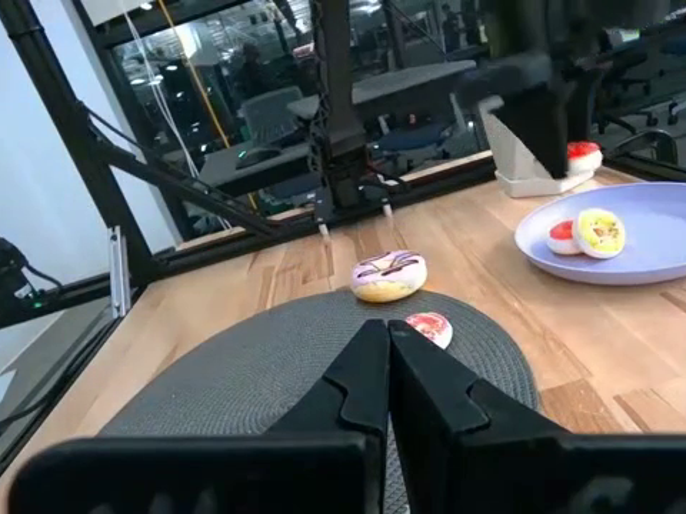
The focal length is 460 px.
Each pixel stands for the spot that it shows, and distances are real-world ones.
- range point [97, 27] to point [510, 232]: 363 cm
- point [56, 290] camera range: 82 cm
- distance to point [97, 27] minus distance to point [375, 170]: 247 cm
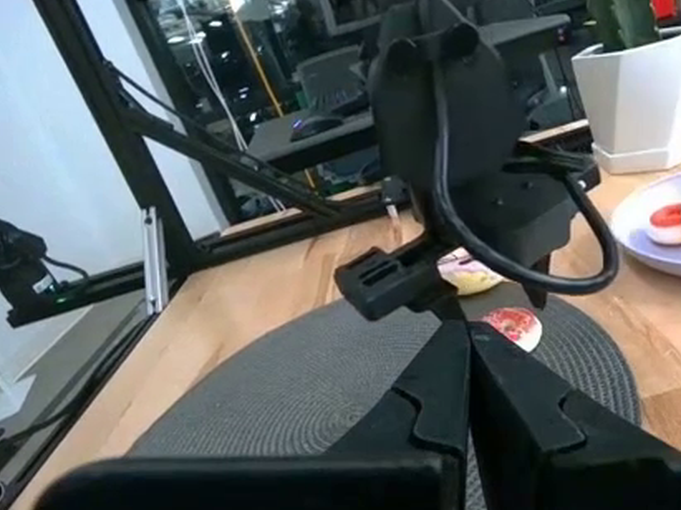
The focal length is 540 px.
- range point [272, 245] to point [22, 502]: 43 cm
- point [17, 173] camera range: 291 cm
- distance to point [40, 227] minus distance to point [96, 86]: 228 cm
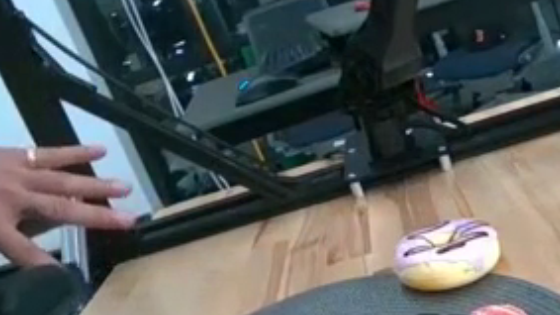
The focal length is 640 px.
- range point [234, 14] to point [218, 290]: 318 cm
- point [159, 252] camera range: 80 cm
- distance to point [234, 14] minus distance to point [527, 131]: 295 cm
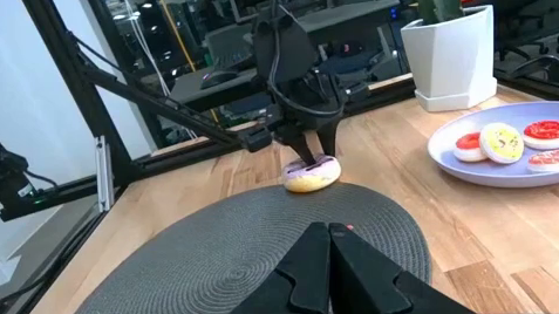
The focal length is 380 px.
- range point [227, 36] to point [169, 239]: 317 cm
- point [69, 305] camera range: 44 cm
- distance to point [2, 130] minus distance to point [80, 218]: 197 cm
